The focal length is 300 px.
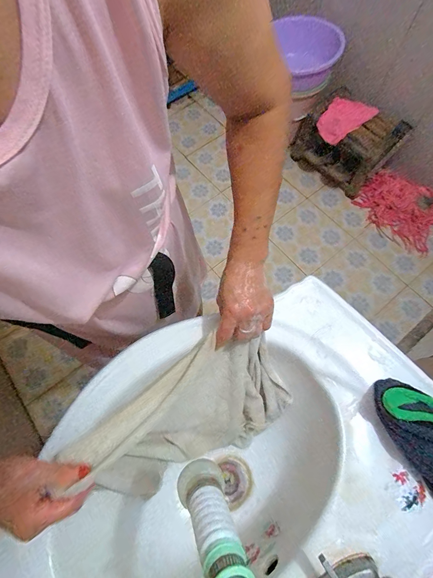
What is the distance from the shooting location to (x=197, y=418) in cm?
47.0

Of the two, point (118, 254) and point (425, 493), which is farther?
point (425, 493)

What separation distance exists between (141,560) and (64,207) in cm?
46.5

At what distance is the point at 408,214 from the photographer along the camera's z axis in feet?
4.367

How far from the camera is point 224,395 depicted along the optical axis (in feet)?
1.536

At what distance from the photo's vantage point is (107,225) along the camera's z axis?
267 mm

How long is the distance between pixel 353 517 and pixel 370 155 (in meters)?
1.343

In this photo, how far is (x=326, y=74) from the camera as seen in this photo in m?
1.280

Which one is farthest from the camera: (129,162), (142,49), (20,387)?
(20,387)

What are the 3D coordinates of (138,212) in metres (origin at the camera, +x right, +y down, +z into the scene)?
(-0.071, -0.070, 0.277)

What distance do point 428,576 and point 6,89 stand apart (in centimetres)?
54.1

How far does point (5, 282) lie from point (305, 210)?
4.614 feet

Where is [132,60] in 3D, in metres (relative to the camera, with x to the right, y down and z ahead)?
(-0.052, -0.142, 0.186)

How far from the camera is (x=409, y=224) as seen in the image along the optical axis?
1324 millimetres

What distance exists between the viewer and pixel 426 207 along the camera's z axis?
51.62 inches

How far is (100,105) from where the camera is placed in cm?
18.8

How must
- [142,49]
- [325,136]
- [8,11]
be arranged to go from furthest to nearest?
[325,136]
[142,49]
[8,11]

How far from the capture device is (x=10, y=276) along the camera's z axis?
0.241 m

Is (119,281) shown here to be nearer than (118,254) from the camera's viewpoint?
No

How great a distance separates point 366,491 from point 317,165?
4.766 ft

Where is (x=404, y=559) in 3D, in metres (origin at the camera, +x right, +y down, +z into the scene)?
(0.200, 0.287, 0.322)

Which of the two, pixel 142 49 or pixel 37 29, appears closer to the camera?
pixel 37 29

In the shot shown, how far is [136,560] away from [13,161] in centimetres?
49.5
